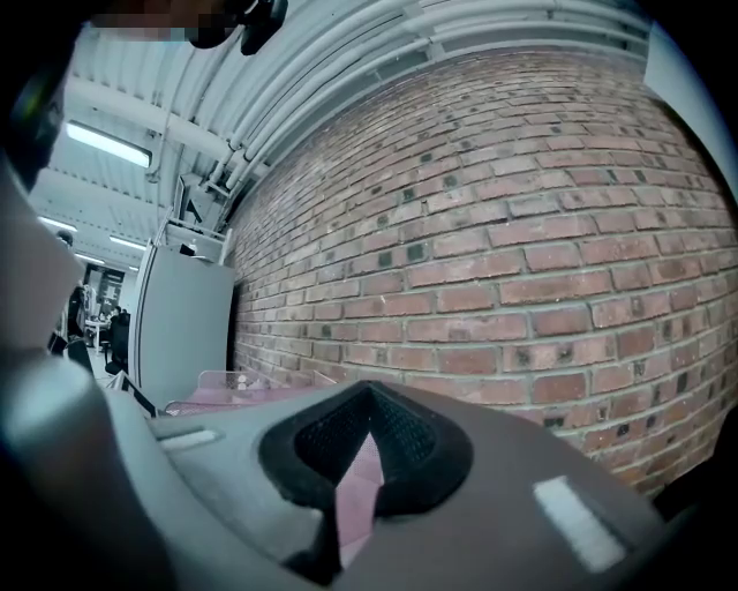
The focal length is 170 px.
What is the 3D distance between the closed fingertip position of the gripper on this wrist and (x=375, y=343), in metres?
0.307

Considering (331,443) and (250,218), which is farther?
(250,218)

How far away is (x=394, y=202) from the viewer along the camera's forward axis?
17.61 inches

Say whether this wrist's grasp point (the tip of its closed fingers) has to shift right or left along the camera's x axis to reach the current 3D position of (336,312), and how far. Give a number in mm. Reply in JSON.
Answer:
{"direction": "left", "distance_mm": 89}

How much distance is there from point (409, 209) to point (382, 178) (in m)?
0.178

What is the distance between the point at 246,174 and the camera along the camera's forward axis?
1210 mm

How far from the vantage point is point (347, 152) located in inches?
24.90

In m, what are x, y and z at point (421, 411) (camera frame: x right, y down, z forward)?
(0.023, 0.052, 0.068)

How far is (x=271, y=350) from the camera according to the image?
0.657m

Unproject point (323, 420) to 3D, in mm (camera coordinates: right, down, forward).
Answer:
(-20, 53, 63)

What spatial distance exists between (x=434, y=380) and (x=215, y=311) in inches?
44.22

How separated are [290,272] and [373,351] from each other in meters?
0.480

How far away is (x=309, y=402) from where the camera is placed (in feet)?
0.245

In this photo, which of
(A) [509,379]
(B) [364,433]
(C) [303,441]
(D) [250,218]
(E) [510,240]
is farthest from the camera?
(D) [250,218]

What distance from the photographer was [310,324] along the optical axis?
543 mm

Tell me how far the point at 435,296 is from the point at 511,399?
24.8cm

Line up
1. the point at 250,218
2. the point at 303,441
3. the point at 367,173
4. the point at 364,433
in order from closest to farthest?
1. the point at 303,441
2. the point at 364,433
3. the point at 367,173
4. the point at 250,218

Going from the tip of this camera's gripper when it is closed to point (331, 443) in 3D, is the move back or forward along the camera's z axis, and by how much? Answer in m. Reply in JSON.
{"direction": "back", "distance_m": 0.040}

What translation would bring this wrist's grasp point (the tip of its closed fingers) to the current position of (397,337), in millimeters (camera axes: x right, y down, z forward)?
(68, 41, 273)

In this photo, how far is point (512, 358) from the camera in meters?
0.249

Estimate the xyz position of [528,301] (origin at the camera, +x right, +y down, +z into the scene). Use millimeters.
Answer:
(285, 11, 250)

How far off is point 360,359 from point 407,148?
2.145 feet

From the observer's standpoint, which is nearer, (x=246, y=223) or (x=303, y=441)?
(x=303, y=441)

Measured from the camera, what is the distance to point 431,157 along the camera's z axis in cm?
40.6

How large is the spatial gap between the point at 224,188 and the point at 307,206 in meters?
1.638

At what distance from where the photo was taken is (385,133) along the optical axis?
20.94 inches

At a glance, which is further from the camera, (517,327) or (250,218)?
(250,218)
